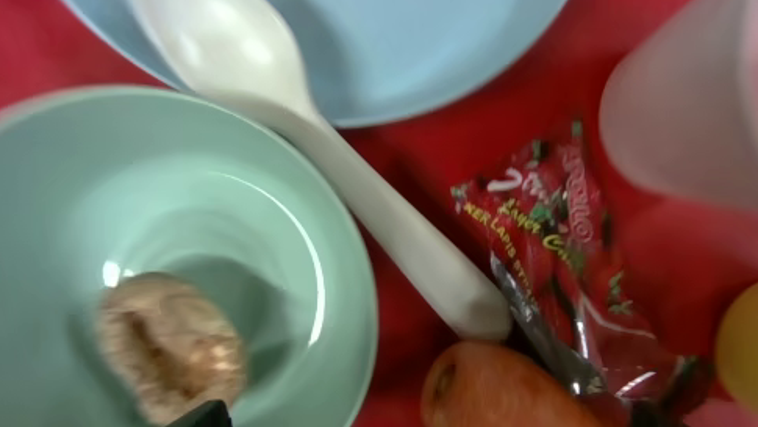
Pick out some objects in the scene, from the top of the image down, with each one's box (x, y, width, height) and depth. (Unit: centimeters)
- red snack wrapper: [452, 122, 229, 277]; 16.5 cm
- walnut: [98, 272, 149, 153]; 15.1 cm

